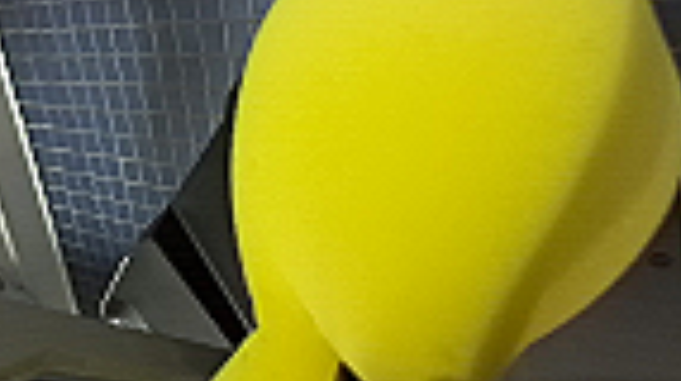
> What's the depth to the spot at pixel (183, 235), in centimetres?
50.2cm
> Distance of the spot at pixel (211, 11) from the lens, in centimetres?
62.9cm
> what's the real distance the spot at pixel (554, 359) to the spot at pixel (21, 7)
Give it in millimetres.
1080mm
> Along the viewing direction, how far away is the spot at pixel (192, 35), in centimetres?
66.1cm
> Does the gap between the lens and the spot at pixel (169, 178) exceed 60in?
no
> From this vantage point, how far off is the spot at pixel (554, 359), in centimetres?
29.0cm
